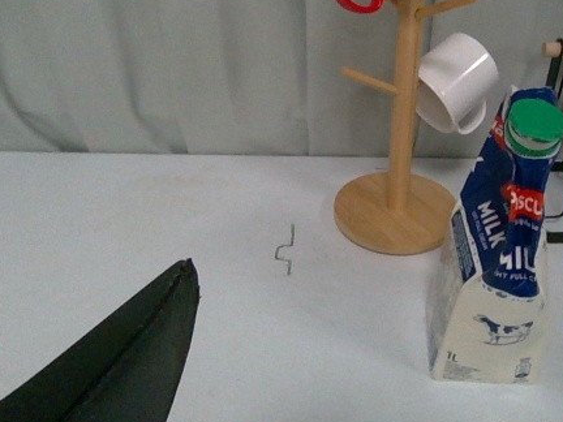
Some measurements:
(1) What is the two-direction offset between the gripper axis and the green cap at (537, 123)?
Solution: Go 8.6 cm to the right and 4.9 cm down.
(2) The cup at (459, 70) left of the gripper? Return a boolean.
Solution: false
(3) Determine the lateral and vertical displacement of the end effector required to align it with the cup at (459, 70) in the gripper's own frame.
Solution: Aligning the claw with the cup at (459, 70) in the gripper's frame takes 8.5 cm to the right and 9.3 cm down.
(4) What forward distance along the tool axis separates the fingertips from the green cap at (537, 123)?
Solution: Something like 16.2 cm.
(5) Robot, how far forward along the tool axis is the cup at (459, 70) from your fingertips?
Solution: 35.4 cm.
